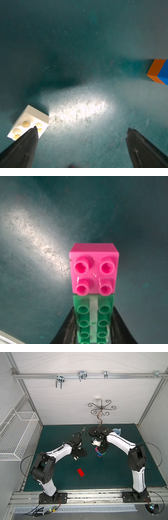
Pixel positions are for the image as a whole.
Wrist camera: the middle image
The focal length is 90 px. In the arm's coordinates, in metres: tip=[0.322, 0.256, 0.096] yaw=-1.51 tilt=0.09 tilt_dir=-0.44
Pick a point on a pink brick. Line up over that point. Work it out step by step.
Pink brick: at (94, 269)
Where the gripper would land: (91, 312)
Gap right in the image ≈ 0.002 m
Gap up in the image ≈ 0.049 m
Image right, in the arm's axes = (cos(yaw), sin(yaw)) = (cos(-1.51), sin(-1.51)) = (0.061, -0.998)
Image up, in the arm's axes = (-sin(yaw), cos(yaw)) = (0.998, 0.061)
Move = gap right × image right + gap up × image up = 0.002 × (0.061, -0.998) + 0.049 × (0.998, 0.061) = (0.049, 0.001) m
Goal = tip + move = (0.322, 0.256) + (0.049, 0.001) = (0.371, 0.257) m
Distance to move = √(0.049² + 0.001²) = 0.049 m
Lined up before the move (within 0.02 m)? 0.049 ≥ 0.02, so no
